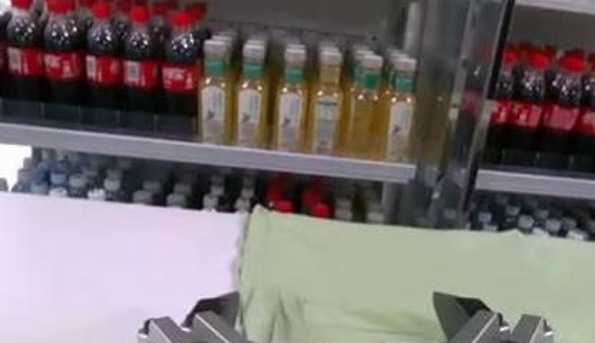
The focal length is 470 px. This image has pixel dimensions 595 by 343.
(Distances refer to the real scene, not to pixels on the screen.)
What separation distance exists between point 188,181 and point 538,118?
0.78 m

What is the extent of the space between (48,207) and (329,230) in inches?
10.05

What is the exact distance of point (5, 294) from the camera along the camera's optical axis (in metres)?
0.31

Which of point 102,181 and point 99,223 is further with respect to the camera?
point 102,181

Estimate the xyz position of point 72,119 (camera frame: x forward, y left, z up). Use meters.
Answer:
(0.917, 0.430, 0.098)

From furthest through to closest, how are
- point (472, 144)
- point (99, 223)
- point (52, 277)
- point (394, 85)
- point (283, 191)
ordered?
point (283, 191)
point (394, 85)
point (472, 144)
point (99, 223)
point (52, 277)

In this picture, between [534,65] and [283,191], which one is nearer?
[534,65]

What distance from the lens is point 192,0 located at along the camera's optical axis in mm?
1164

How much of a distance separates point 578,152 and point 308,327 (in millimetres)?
875

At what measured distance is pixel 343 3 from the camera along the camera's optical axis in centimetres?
117.6

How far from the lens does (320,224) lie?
45.1 centimetres

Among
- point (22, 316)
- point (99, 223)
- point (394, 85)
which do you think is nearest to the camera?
point (22, 316)

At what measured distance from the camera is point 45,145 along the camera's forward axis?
904 mm

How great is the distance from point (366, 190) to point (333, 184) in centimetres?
8.2

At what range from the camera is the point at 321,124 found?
0.92 meters

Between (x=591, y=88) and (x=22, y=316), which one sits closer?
(x=22, y=316)

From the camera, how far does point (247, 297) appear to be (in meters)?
0.33

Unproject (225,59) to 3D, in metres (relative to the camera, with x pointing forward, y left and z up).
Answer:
(0.898, 0.134, 0.209)

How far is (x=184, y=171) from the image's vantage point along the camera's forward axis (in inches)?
46.08

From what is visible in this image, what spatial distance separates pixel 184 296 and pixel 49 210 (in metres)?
0.18

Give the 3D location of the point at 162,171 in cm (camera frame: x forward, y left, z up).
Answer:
(115.4, 32.5, -0.1)

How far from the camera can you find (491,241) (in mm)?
455

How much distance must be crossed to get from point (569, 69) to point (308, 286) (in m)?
0.82
